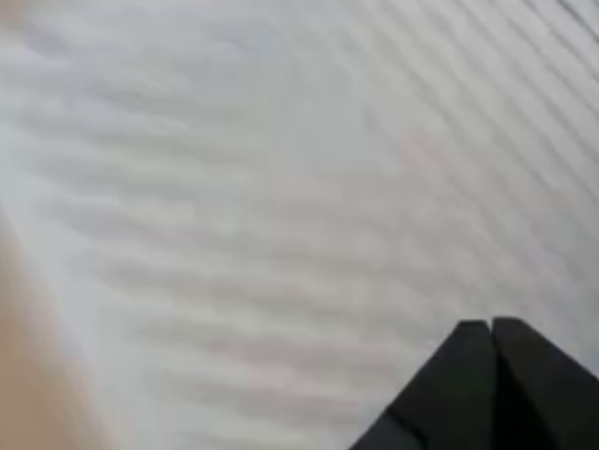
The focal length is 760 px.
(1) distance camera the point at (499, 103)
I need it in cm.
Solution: 37.0
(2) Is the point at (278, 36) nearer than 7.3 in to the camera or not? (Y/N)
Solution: N.
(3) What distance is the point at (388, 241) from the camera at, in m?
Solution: 0.345
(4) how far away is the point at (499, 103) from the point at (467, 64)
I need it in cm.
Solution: 2.8
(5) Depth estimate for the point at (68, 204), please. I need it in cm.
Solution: 36.9
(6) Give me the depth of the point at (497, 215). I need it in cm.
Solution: 34.7
